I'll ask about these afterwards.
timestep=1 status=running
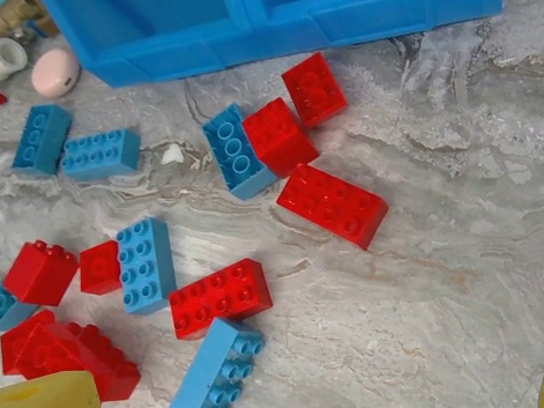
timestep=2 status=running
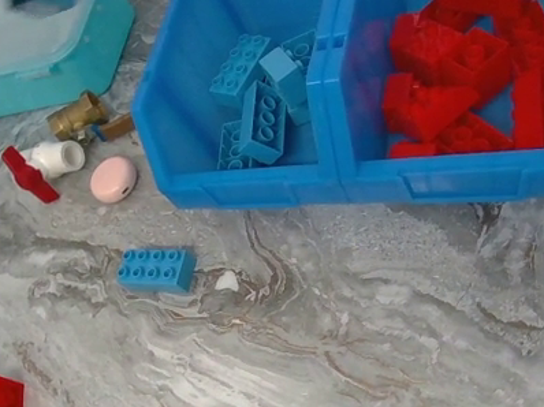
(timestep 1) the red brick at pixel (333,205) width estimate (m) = 0.031
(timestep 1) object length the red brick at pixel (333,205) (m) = 0.066
